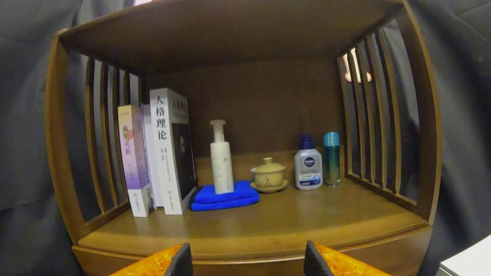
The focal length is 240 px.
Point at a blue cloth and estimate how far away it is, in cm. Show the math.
Position in the image: (208, 200)
Opposite edges: (194, 199), (256, 191)
Size in pixels = √((256 − 194)² + (199 − 191)²) = 63 px
True size ≈ 12.2 cm
Depth = focal length × true size / size in pixels = 240 × 12.2 / 63 = 46.5 cm
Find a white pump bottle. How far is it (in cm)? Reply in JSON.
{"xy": [221, 164], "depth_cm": 49.8}
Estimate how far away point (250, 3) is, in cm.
27.2
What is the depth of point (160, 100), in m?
0.400
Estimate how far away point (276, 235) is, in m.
0.316
